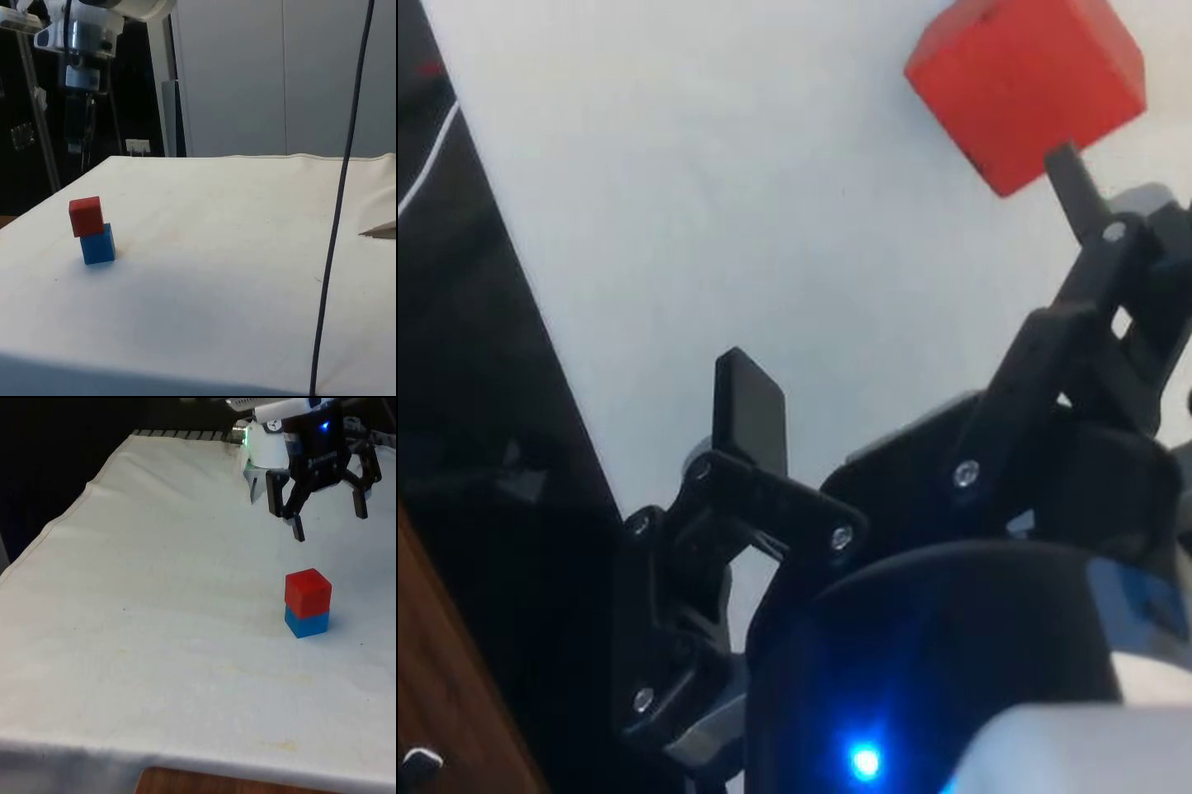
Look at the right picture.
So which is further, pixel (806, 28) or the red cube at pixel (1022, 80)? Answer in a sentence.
Out of pixel (806, 28) and the red cube at pixel (1022, 80), the one further from the camera is pixel (806, 28).
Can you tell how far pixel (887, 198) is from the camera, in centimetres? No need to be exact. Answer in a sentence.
The distance from the camera to pixel (887, 198) is 43 cm.
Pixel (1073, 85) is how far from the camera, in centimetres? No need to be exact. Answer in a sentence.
The distance between the lens and pixel (1073, 85) is 33 cm.
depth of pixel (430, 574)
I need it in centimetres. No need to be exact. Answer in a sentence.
In camera coordinates, pixel (430, 574) has a depth of 74 cm.
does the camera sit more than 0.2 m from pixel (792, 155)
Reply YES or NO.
YES
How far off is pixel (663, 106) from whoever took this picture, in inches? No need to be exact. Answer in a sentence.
Relative to the camera, pixel (663, 106) sits at a depth of 17 in.
